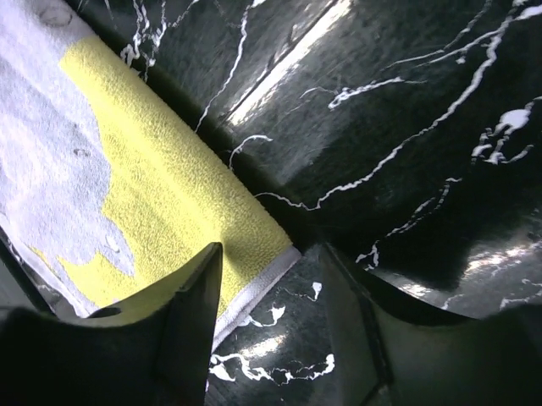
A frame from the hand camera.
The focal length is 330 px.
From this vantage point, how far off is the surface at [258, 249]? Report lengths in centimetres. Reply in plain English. From the viewpoint of this photo, the surface at [258, 249] is 15.1 cm away.
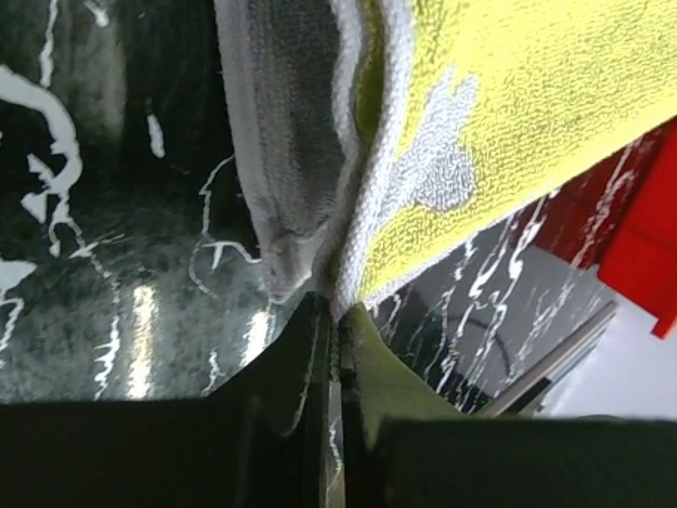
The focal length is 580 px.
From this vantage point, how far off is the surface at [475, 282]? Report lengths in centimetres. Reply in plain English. From the viewpoint of this photo, the surface at [475, 282] is 31.4 cm away.
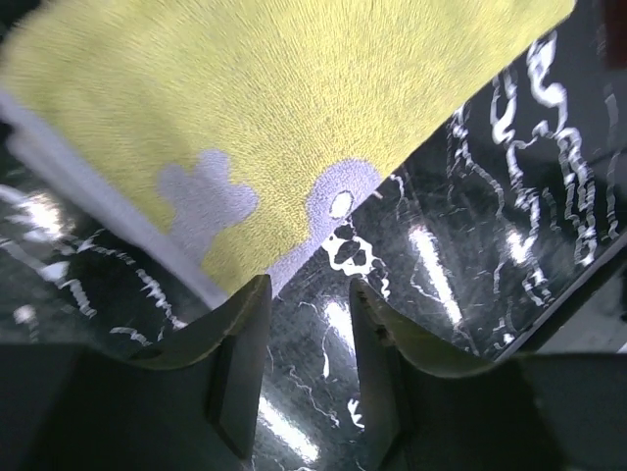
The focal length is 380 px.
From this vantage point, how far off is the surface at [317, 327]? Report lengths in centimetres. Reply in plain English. From the viewpoint of this photo, the surface at [317, 327] is 21.9 cm away.
